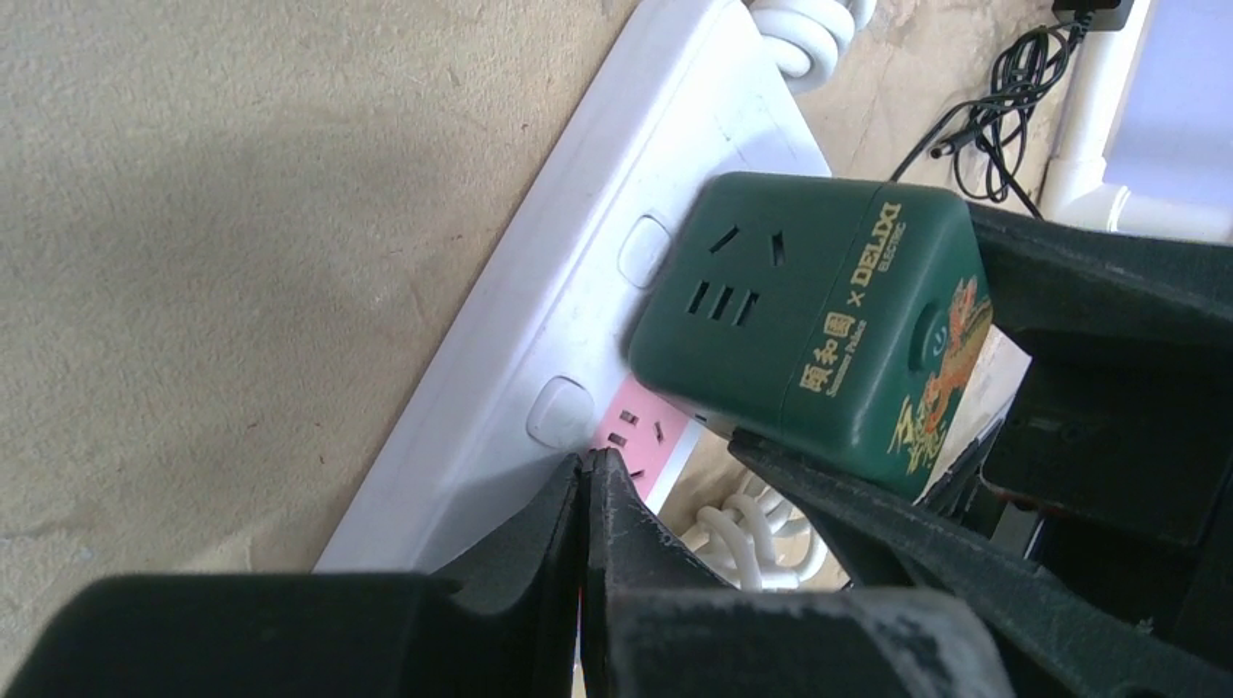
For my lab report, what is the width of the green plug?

7.2 cm

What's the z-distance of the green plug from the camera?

11.7 cm

